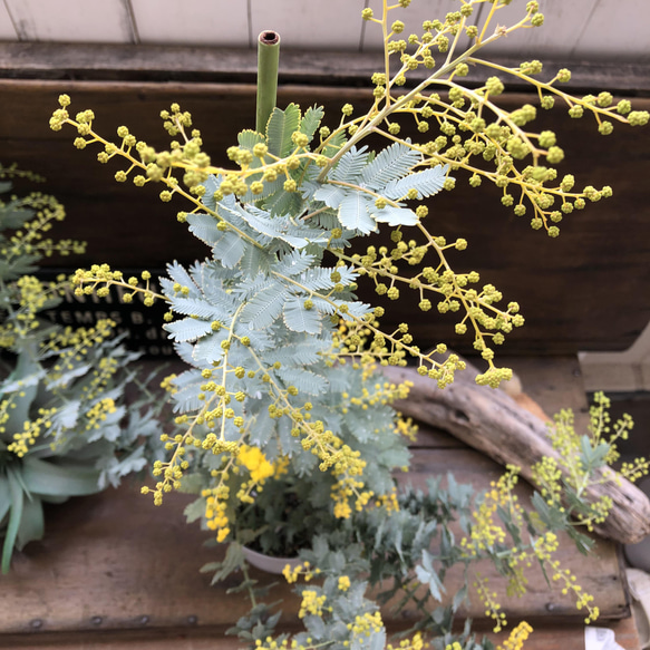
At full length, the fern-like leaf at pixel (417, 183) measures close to 3.1 centimeters.
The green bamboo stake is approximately 0.9 centimeters in width.
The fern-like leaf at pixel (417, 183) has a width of 1.2 centimeters.
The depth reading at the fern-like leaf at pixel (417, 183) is 37.9 centimeters.
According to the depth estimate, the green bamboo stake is 38.8 centimeters from the camera.
